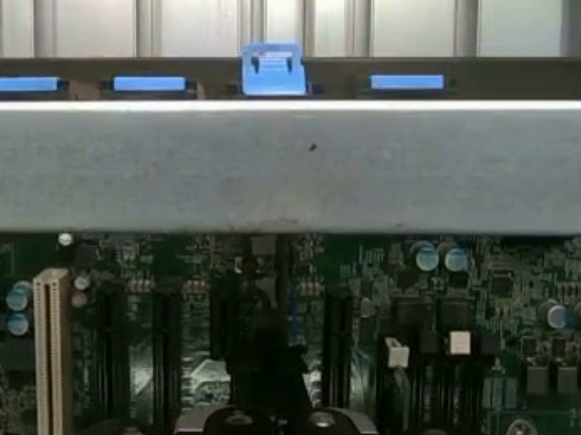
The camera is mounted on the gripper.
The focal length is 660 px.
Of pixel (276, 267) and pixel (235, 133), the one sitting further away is pixel (276, 267).
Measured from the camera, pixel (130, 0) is 23.5 centimetres away.
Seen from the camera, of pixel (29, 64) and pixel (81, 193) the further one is pixel (29, 64).
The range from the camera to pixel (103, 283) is 23.4 centimetres.
